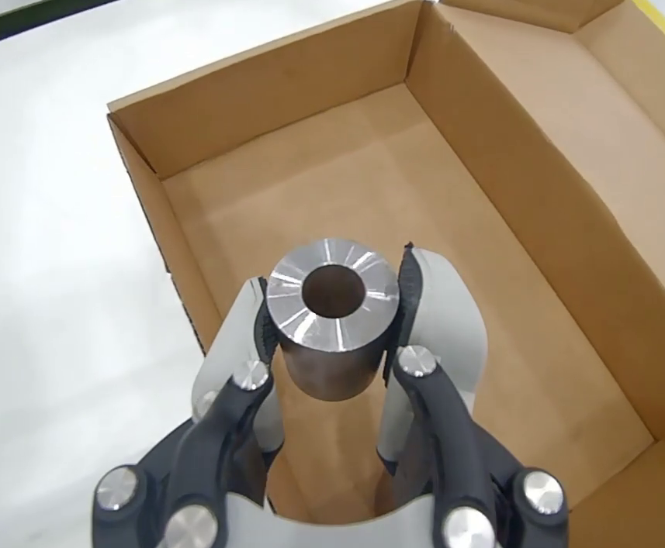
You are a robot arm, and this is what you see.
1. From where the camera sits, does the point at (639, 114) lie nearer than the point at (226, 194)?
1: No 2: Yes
1
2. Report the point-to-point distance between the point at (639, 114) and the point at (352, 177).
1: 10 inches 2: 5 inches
1
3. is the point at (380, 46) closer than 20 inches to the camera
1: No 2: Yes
2
